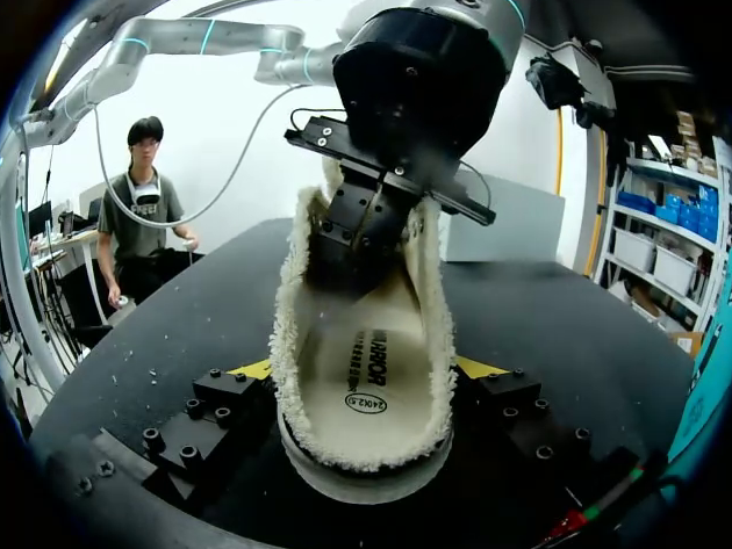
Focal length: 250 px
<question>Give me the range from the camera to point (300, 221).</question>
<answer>117 mm</answer>
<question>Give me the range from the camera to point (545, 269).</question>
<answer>357 mm</answer>
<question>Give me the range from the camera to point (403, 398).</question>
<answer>93 mm</answer>
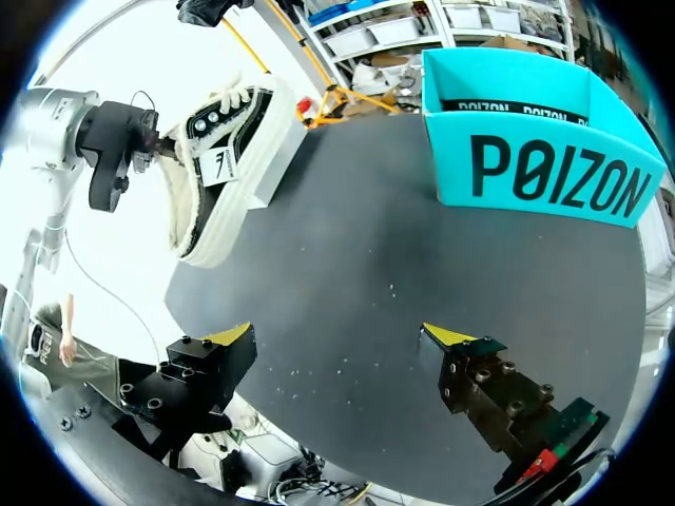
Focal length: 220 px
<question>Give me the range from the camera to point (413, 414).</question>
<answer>195 mm</answer>
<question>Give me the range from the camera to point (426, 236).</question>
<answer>292 mm</answer>
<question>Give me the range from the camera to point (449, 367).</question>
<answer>74 mm</answer>
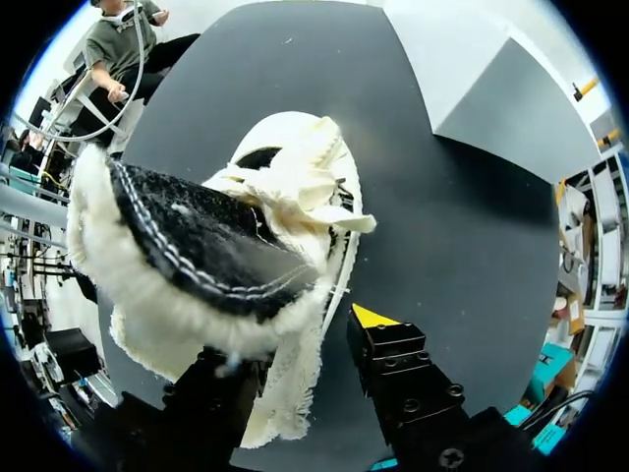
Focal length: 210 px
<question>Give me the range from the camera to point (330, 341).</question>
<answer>147 mm</answer>
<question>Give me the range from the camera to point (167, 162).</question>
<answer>168 mm</answer>
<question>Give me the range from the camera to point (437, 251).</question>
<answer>156 mm</answer>
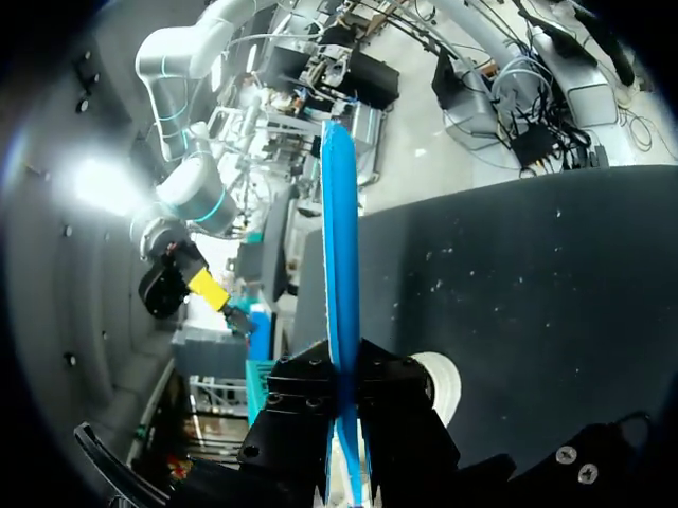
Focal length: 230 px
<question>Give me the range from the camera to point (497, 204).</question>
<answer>172 mm</answer>
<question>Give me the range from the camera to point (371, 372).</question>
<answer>81 mm</answer>
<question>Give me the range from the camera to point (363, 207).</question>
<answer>1896 mm</answer>
